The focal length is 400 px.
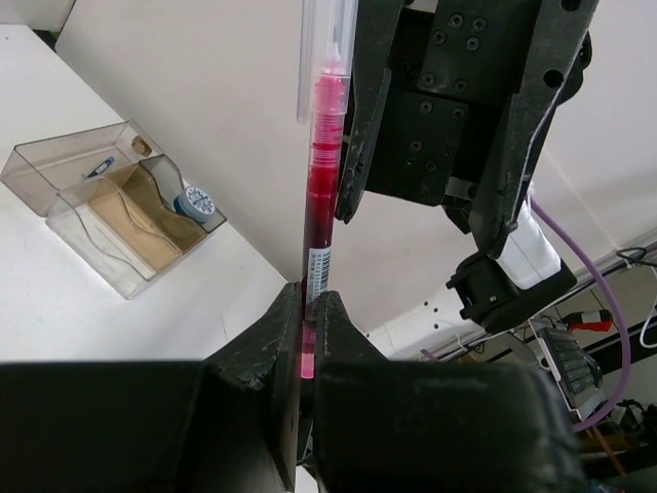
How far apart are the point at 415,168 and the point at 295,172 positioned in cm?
64.0

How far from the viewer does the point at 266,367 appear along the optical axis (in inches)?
2.97

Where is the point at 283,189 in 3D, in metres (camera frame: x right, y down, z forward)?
(-0.093, -0.126, 0.841)

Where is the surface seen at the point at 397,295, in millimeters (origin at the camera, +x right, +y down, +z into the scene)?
(154, 101, 903)

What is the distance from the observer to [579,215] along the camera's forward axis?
727 millimetres

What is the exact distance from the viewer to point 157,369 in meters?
0.034

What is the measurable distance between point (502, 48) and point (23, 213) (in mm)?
592

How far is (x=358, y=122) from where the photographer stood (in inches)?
5.70

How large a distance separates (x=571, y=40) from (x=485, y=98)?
1.51 inches

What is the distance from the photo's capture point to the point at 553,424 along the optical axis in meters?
0.031

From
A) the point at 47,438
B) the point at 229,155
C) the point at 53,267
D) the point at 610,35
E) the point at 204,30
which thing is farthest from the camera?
the point at 229,155

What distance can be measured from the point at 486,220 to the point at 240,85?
2.359 feet

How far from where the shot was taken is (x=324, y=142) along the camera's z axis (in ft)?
0.393

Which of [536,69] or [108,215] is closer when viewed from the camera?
[536,69]

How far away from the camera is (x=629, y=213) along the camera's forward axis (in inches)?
27.80

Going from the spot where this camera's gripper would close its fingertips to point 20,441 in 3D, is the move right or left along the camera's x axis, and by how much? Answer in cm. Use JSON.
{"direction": "left", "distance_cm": 1.7}

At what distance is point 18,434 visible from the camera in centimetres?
3.0

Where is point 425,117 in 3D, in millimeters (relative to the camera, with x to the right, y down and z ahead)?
(46, -63, 192)

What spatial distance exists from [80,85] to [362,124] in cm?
81.1

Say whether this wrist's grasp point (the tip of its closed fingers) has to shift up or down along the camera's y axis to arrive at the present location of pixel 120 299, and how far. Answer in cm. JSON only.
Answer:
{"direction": "down", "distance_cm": 5.2}

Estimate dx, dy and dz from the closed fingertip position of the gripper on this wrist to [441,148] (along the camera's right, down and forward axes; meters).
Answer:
(0.061, -0.066, 0.045)

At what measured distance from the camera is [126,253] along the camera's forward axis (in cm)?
60.7

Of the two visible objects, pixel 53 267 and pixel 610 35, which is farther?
pixel 610 35

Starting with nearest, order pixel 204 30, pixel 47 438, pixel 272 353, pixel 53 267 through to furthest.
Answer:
pixel 47 438 → pixel 272 353 → pixel 53 267 → pixel 204 30

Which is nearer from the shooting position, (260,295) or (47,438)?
(47,438)

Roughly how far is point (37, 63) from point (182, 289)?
18.75 inches

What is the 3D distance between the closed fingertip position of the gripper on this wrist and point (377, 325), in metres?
0.828
